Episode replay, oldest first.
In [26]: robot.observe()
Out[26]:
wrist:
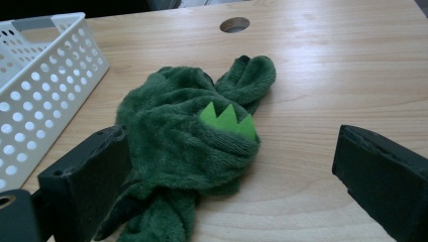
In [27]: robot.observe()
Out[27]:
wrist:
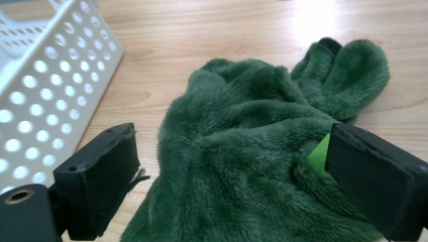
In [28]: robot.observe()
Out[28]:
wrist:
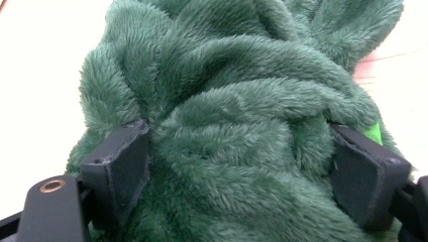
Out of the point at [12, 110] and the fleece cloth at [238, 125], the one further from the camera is the point at [12, 110].
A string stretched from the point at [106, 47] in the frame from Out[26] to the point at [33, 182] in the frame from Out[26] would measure 25.8 cm.
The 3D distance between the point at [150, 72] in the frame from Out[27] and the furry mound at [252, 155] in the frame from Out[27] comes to 16.8 cm.
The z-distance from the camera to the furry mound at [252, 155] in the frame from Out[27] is 11.7 cm.
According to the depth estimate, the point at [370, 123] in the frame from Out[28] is 8.0 cm from the camera.
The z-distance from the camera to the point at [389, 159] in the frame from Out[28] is 6.2 cm.
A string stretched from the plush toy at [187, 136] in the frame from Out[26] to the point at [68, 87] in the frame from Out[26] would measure 20.0 cm.
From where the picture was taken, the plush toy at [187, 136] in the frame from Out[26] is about 17.5 cm away.
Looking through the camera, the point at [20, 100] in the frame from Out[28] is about 13.0 cm away.
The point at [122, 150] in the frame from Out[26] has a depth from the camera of 8.2 cm.
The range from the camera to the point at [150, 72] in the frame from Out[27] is 24.0 cm.
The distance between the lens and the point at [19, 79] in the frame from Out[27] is 15.3 cm.
